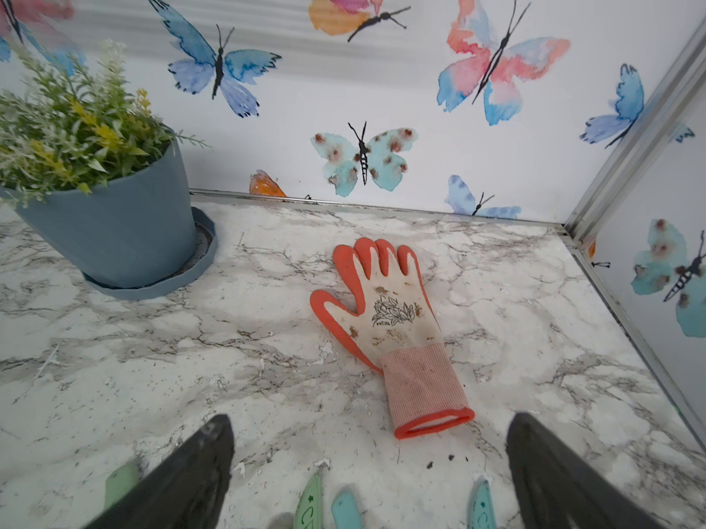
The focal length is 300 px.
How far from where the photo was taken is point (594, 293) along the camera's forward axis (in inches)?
14.78

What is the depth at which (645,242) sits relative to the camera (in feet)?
1.285

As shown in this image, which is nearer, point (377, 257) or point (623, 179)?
point (377, 257)

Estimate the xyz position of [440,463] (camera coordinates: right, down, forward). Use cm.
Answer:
(7.1, 15.0, 23.8)

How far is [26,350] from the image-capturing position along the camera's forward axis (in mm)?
274

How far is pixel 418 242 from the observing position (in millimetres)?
414

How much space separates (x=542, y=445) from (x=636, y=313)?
47.2cm

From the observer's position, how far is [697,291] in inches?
13.03

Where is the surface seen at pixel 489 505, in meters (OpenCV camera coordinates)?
(0.102, 0.168, 0.218)

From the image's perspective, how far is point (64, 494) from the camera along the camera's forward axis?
212mm

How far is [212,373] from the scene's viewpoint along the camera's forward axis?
0.897 ft

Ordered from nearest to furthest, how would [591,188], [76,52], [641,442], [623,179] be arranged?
[641,442], [76,52], [623,179], [591,188]

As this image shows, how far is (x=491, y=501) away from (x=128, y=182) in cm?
35.7

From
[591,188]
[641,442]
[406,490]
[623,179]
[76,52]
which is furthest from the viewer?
[591,188]

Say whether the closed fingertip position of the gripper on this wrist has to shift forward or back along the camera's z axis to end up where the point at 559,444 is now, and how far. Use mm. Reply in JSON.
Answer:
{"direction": "back", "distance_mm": 17}

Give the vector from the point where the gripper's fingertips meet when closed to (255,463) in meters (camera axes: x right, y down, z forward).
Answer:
(-0.078, 0.092, 0.135)

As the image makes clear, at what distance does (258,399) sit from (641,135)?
54.5 cm

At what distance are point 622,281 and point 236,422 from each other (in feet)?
1.743

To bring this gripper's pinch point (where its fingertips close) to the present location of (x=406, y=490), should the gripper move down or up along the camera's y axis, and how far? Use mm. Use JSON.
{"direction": "down", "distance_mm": 110}

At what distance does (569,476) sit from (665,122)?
494mm

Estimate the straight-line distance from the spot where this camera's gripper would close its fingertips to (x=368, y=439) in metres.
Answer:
0.174

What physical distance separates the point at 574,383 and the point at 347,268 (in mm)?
259

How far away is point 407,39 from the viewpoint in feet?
1.104

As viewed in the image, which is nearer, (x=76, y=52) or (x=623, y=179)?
(x=76, y=52)

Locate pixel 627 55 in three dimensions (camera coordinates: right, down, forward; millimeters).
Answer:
(328, -232, 339)

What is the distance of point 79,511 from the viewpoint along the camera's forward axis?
206 millimetres
